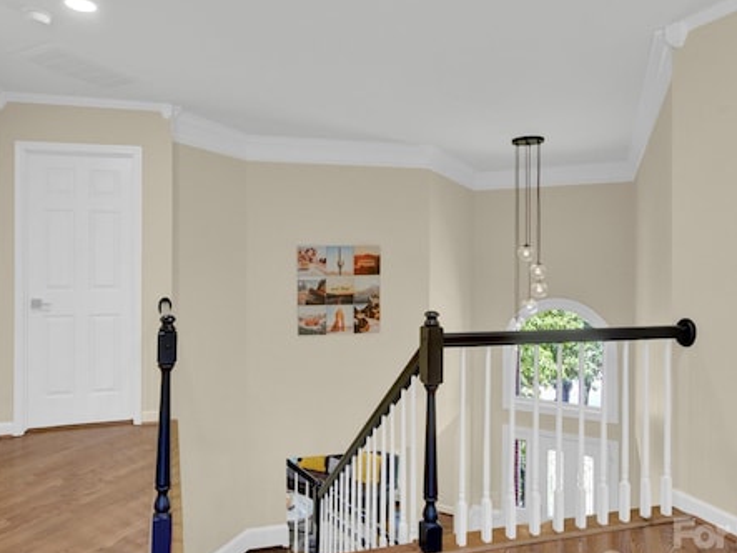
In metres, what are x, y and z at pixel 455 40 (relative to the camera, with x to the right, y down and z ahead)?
(0.49, -1.36, 3.33)

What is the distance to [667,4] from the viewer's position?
2961 mm

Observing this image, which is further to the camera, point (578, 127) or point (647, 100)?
point (578, 127)

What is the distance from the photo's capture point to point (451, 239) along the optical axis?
689 centimetres

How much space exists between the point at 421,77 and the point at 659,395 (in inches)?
108

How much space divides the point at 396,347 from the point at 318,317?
91 cm

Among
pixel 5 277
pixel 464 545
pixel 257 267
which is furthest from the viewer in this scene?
pixel 257 267

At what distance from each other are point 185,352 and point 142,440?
0.97m

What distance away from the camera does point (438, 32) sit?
3.20 metres

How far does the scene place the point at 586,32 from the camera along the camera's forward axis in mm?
3278

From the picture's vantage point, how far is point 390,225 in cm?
613

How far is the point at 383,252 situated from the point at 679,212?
3.24m

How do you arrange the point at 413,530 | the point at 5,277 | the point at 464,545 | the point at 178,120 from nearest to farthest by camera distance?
the point at 464,545 → the point at 413,530 → the point at 5,277 → the point at 178,120

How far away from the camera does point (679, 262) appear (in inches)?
126

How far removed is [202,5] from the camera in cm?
278

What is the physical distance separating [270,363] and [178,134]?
2364 mm

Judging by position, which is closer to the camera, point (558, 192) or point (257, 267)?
point (257, 267)

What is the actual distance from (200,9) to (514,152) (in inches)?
171

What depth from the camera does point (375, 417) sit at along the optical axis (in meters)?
3.44

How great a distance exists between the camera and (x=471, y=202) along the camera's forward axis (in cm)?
756

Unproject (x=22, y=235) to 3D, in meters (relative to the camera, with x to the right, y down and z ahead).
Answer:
(-2.54, -0.30, 3.98)

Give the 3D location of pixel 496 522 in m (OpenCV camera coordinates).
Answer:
(1.53, 2.98, 7.27)

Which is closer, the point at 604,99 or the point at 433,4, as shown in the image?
the point at 433,4
